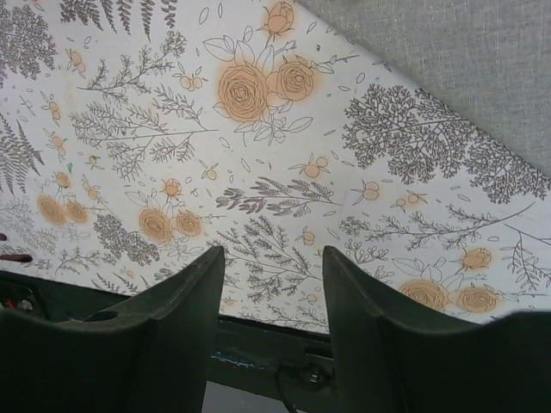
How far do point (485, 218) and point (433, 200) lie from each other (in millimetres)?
36

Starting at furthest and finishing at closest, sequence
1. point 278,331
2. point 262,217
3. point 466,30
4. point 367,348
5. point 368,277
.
point 278,331
point 262,217
point 466,30
point 368,277
point 367,348

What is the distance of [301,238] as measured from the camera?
0.967 feet

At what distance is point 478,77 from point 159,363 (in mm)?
222

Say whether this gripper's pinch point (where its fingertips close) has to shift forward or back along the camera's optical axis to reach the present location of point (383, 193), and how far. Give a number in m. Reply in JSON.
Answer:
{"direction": "forward", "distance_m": 0.102}

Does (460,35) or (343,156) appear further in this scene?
(343,156)

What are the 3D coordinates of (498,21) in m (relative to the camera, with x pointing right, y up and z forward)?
(0.122, 0.103, 0.183)

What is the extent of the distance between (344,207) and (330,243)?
3.7 cm

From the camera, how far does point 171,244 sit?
1.153ft

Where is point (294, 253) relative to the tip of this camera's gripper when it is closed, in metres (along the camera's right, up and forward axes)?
(0.018, -0.020, 0.156)

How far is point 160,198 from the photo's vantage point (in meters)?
0.33

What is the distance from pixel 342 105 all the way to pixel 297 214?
0.10 meters

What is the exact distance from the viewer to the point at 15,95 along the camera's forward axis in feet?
1.07

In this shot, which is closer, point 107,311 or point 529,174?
point 107,311

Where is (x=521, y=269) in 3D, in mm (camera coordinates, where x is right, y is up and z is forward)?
(179, -43, 244)

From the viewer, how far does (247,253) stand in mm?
323

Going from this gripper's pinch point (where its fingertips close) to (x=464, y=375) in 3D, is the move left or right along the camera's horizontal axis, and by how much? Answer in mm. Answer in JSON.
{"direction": "right", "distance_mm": 26}

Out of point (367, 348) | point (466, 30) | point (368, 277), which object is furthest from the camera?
point (466, 30)

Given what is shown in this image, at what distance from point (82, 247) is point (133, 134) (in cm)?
18.7

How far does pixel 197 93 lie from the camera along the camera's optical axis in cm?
26.2

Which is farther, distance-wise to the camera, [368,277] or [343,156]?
[343,156]

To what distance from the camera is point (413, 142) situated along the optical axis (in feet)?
0.75

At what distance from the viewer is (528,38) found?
182mm

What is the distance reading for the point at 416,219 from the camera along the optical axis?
0.25m

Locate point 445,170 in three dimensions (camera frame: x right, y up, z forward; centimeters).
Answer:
(11.6, 2.7, 22.9)

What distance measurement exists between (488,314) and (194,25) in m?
0.32

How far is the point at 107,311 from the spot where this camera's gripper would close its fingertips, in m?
0.08
